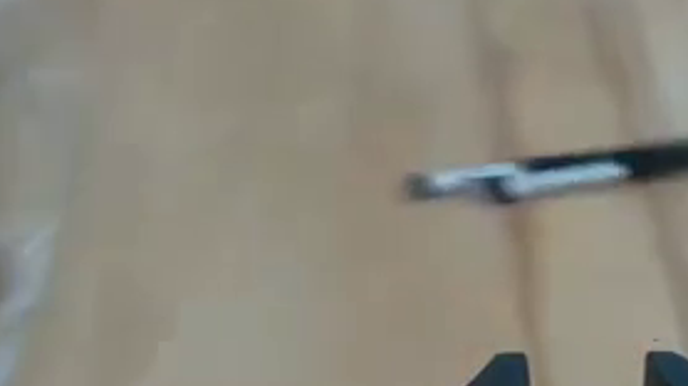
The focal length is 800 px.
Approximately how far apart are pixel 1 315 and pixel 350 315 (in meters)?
0.085

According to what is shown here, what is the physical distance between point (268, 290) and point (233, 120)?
0.074 m

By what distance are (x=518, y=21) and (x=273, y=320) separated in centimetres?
18.2

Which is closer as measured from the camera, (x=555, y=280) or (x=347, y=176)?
(x=555, y=280)

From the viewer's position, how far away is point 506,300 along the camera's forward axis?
0.223 m

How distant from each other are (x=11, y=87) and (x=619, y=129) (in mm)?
205

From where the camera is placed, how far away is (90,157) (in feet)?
0.856

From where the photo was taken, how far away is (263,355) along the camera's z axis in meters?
0.209

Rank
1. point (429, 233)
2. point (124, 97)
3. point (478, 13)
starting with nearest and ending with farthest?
1. point (429, 233)
2. point (124, 97)
3. point (478, 13)

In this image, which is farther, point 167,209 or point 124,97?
point 124,97

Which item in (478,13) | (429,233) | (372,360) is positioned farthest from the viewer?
(478,13)

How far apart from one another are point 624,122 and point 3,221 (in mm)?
203

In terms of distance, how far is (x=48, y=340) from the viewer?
0.693 feet

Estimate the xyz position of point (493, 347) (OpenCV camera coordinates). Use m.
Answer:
(0.040, 0.041, 0.211)

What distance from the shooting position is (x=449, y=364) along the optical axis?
20.6 centimetres

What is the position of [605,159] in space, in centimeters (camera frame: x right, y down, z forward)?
(9.1, -1.2, 27.1)

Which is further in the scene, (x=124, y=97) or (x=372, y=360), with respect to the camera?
(x=124, y=97)

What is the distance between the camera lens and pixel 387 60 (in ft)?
1.006

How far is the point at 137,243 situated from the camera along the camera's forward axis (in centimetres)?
23.5

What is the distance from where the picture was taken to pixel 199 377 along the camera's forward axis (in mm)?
203

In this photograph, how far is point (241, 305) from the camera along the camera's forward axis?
220mm

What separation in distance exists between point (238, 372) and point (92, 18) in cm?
16.5

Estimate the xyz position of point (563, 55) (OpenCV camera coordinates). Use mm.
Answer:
(88, -56, 317)
